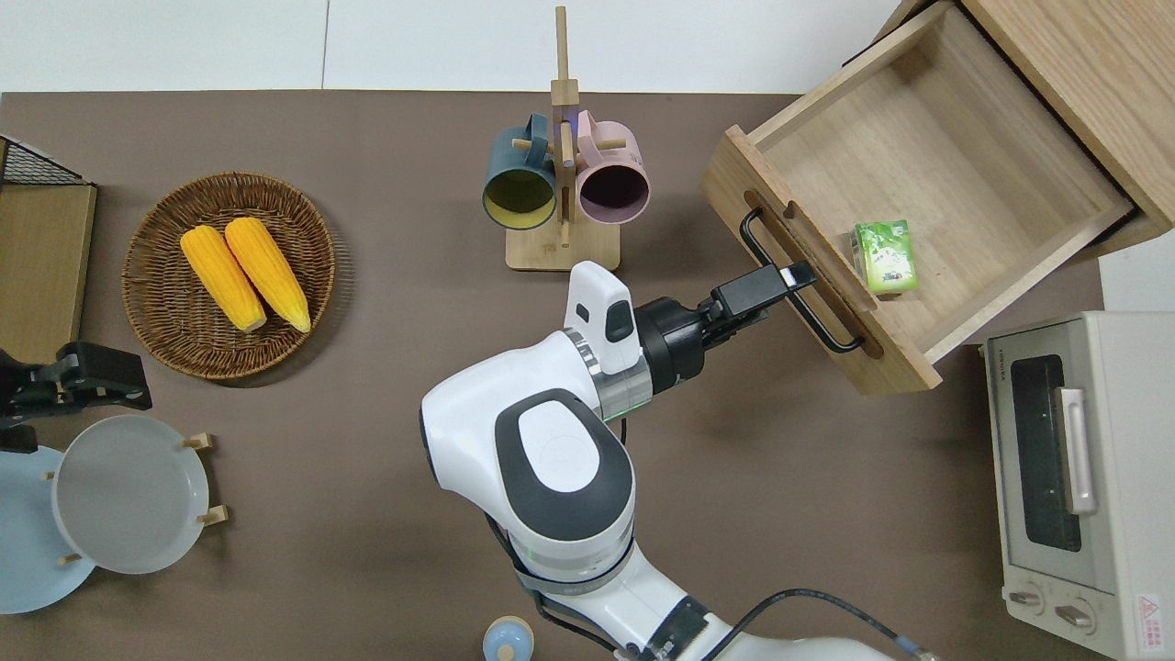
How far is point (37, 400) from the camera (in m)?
0.433
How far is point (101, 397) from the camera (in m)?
0.467
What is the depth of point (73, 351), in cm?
42.9
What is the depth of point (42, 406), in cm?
43.8
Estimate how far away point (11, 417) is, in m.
0.425
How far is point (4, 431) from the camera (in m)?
0.487
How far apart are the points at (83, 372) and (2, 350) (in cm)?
4.6
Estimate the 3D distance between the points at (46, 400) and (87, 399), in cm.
2.4
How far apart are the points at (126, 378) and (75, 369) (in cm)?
3.9
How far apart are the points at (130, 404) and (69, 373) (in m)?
0.076
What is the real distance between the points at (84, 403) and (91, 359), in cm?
4.3
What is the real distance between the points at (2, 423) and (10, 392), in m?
0.064
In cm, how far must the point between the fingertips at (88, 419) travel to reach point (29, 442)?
4.3
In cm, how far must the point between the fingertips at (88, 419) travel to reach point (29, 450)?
4.4
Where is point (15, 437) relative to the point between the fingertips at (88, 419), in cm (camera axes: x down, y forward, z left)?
1.1, -2.3, 3.9
